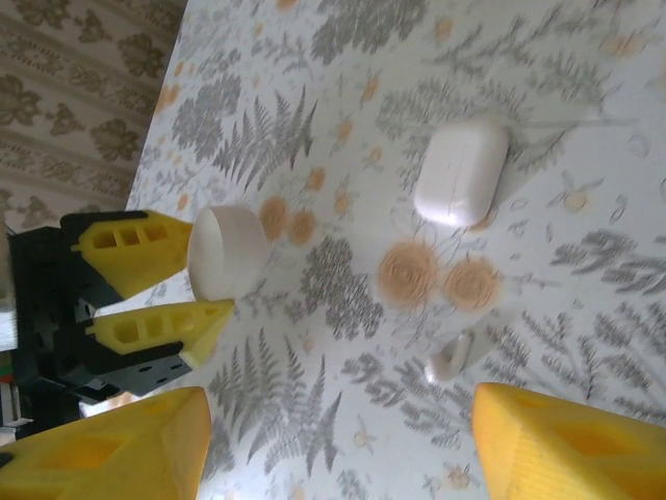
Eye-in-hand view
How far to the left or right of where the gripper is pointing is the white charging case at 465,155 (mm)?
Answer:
67 right
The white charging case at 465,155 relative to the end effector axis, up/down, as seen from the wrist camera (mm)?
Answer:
27 up
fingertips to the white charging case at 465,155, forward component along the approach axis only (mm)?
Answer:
142
